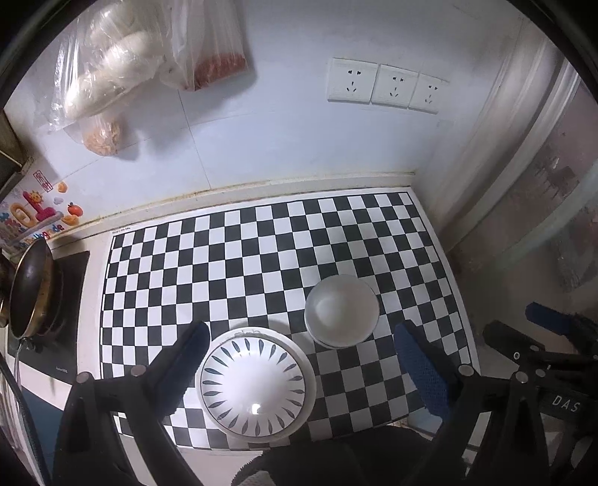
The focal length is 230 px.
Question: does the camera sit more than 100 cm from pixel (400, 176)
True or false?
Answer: False

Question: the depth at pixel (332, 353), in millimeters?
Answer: Around 390 mm

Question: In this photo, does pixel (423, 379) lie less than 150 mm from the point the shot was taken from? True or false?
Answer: True

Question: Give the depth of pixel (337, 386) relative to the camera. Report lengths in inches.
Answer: Around 14.0 in

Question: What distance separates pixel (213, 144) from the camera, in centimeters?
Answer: Around 43.5 cm

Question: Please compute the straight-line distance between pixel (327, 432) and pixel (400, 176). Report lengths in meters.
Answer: Around 0.646 m

